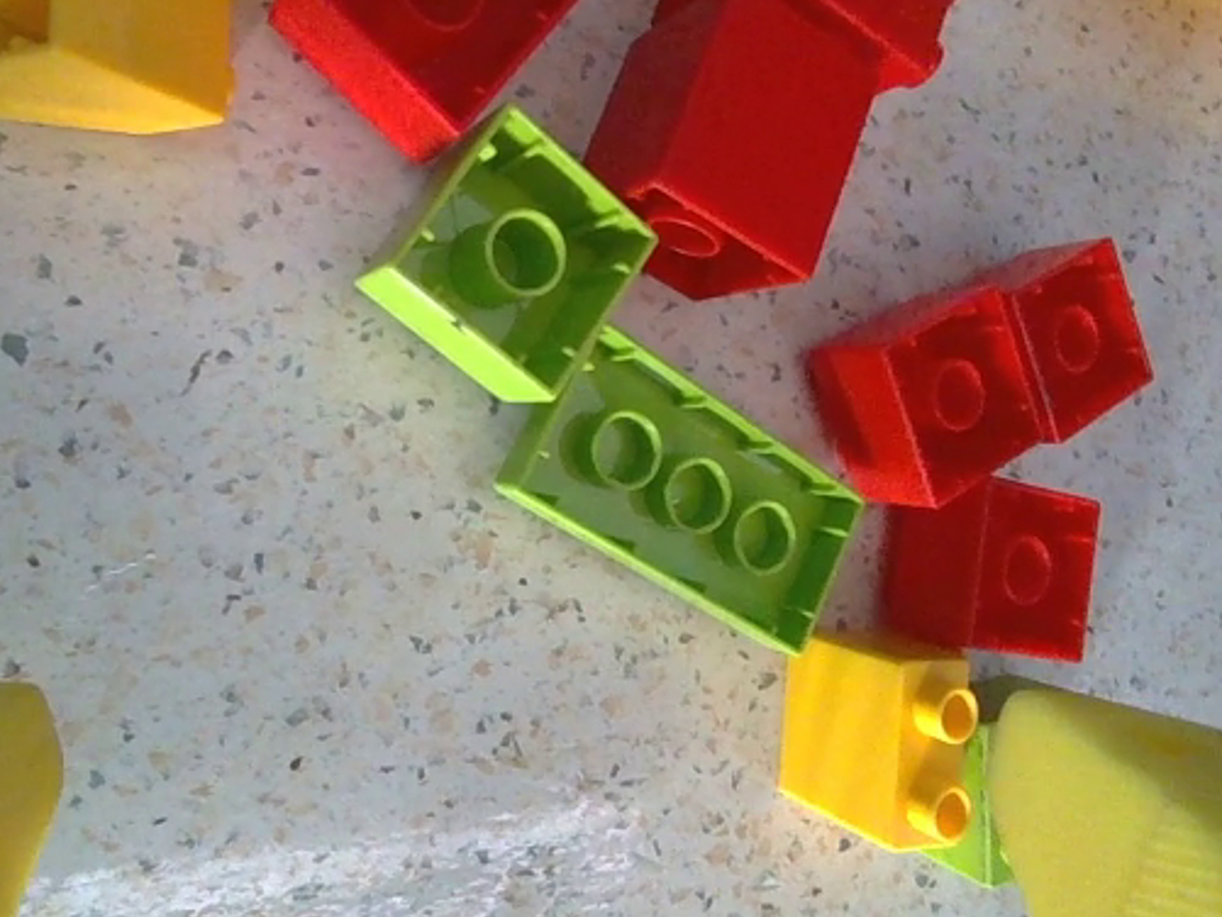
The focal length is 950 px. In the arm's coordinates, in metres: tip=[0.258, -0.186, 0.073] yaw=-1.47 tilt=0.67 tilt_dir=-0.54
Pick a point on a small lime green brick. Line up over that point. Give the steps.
Small lime green brick: pixel (510, 274)
Spot straight below the gripper: (351, 624)
Gap right in the image ≈ 0.021 m
Gap up in the image ≈ 0.054 m
Image right, in the arm's axes = (cos(yaw), sin(yaw)) = (cos(-1.47), sin(-1.47)) = (0.101, -0.995)
Image up, in the arm's axes = (-sin(yaw), cos(yaw)) = (0.995, 0.101)
Move = gap right * image right + gap up * image up = 0.021 * (0.101, -0.995) + 0.054 * (0.995, 0.101) = (0.056, -0.015) m
Goal = tip + move = (0.258, -0.186) + (0.056, -0.015) = (0.314, -0.201) m
Length of the move = sqrt(0.056^2 + (-0.015)^2) = 0.058 m
Lined up before the move (within 0.02 m)? 0.058 >= 0.02, so no
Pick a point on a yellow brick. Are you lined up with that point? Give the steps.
Yellow brick: pixel (879, 708)
Spot straight below the gripper: (351, 624)
Gap right in the image ≈ 0.087 m
Gap up in the image ≈ -0.017 m
Image right, in the arm's axes = (cos(yaw), sin(yaw)) = (cos(-1.47), sin(-1.47)) = (0.101, -0.995)
Image up, in the arm's axes = (-sin(yaw), cos(yaw)) = (0.995, 0.101)
Move = gap right * image right + gap up * image up = 0.087 * (0.101, -0.995) + (-0.017) * (0.995, 0.101) = (-0.008, -0.088) m
Goal = tip + move = (0.258, -0.186) + (-0.008, -0.088) = (0.250, -0.274) m
Length of the move = sqrt((-0.008)^2 + (-0.088)^2) = 0.088 m
Lined up (within 0.02 m)? 0.088 >= 0.02, so no
